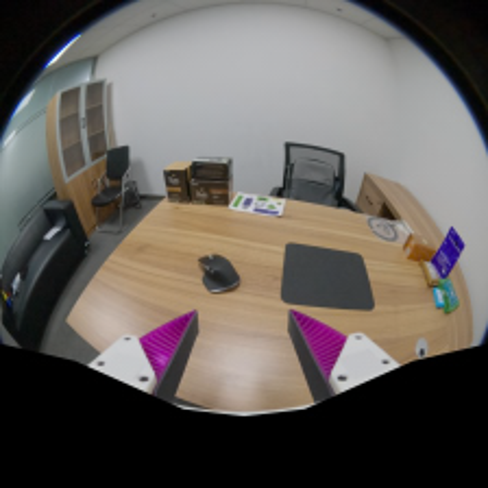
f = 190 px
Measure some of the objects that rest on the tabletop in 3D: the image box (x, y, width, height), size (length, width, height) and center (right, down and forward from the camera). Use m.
- black computer mouse: [198, 255, 42, 39]; [0.102, 0.068, 0.042]; [-0.063, 0.069, 0.438] m

